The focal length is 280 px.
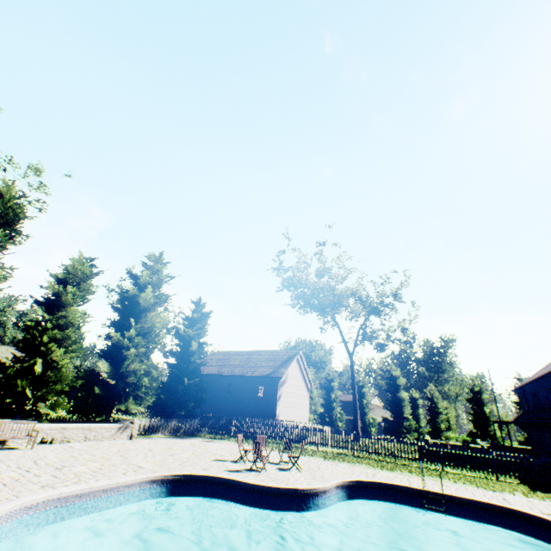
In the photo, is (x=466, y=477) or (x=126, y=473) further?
(x=466, y=477)

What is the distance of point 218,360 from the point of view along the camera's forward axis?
144 feet

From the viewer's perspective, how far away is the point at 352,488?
38.1 ft

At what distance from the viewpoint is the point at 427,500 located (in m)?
11.1

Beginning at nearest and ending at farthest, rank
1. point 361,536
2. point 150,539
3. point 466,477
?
point 150,539 → point 361,536 → point 466,477

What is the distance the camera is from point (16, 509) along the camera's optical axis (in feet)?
21.0

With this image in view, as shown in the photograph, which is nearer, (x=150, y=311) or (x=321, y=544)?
(x=321, y=544)

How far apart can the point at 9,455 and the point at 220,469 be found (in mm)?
7962

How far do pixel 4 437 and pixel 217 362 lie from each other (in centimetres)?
3292

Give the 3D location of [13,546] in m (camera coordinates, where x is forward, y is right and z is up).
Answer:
(6.36, -6.05, -6.25)

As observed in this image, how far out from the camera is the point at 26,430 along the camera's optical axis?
12078 mm

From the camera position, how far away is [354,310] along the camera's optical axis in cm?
2958

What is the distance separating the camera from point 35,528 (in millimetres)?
6812

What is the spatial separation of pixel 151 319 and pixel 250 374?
19229mm

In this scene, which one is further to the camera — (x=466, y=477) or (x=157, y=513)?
(x=466, y=477)

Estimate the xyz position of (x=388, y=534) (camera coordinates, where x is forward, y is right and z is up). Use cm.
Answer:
(1114, 458, -1046)

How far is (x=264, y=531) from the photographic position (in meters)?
9.22

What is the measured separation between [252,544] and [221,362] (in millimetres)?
34817

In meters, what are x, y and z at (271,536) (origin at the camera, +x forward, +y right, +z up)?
(9.14, -0.13, -8.67)

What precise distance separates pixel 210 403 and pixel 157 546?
30.9m

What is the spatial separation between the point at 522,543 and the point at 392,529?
13.9ft

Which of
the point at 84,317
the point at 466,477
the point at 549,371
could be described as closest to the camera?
the point at 466,477

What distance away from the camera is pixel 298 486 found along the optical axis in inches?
387
